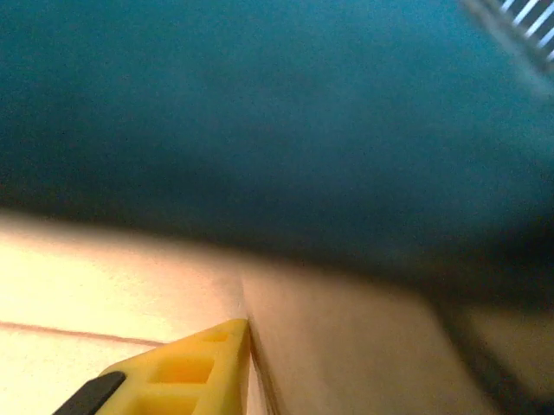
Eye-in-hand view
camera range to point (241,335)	8.2 centimetres
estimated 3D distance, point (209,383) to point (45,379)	15.4 centimetres
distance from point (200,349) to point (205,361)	0.3 centimetres
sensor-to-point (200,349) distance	7.4 centimetres
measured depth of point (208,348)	7.4 centimetres
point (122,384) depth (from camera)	6.1 centimetres
